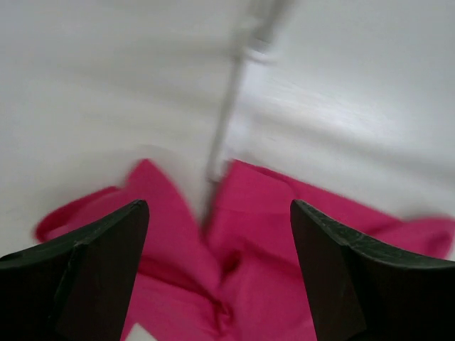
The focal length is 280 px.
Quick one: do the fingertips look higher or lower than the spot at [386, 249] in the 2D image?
higher
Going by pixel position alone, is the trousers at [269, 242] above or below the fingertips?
below
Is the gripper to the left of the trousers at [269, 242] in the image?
yes
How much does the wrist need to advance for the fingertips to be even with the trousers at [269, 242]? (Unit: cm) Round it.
7 cm
